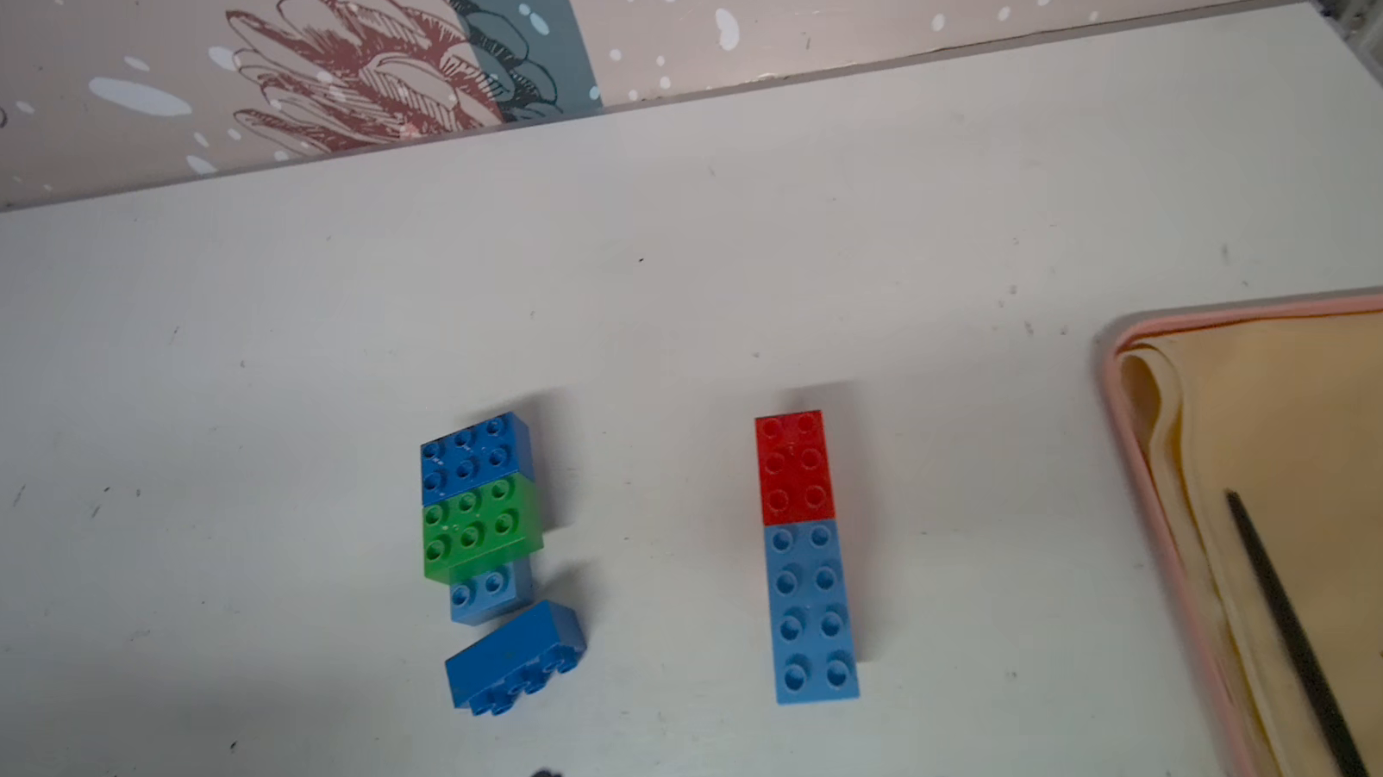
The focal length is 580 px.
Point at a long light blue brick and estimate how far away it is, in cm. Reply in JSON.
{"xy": [816, 614], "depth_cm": 23.0}
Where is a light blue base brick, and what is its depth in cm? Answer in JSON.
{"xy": [487, 589], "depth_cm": 26.7}
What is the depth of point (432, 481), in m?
0.28
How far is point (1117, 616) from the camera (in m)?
0.25
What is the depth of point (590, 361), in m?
0.35
